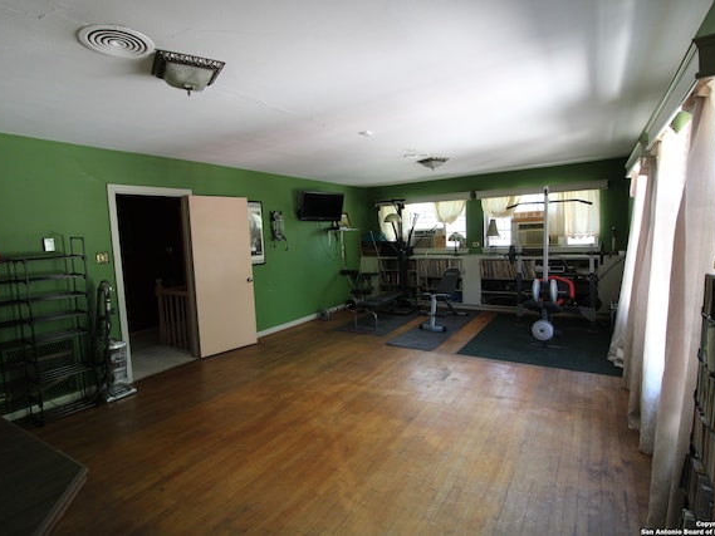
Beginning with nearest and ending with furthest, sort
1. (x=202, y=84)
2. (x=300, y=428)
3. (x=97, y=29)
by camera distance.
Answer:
(x=97, y=29) < (x=202, y=84) < (x=300, y=428)

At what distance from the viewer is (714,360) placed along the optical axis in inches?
57.1

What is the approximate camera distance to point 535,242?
21.6 feet

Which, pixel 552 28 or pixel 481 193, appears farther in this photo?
pixel 481 193

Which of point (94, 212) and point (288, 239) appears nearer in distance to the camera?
point (94, 212)

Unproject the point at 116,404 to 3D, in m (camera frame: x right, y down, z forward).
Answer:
(-2.30, 1.30, 3.41)

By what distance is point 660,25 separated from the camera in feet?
6.19

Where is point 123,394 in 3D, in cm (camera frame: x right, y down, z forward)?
(-232, 126, 356)

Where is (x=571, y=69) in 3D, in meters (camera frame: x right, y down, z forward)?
(1.38, -1.29, 2.41)

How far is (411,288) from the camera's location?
7329mm

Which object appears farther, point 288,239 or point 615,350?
point 288,239

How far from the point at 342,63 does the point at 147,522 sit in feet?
9.14

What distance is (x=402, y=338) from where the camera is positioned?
5229mm

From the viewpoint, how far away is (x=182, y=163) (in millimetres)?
4483

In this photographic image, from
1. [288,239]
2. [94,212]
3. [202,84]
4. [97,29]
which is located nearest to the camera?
[97,29]

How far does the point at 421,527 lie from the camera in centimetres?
187

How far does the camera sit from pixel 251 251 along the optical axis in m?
5.45

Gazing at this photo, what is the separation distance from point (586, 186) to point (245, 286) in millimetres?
5627

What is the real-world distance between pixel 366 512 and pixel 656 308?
2375 millimetres

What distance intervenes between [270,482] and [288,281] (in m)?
4.05

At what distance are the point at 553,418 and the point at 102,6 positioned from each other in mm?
3747

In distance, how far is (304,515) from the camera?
77.7 inches

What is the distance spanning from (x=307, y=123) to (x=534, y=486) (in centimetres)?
315
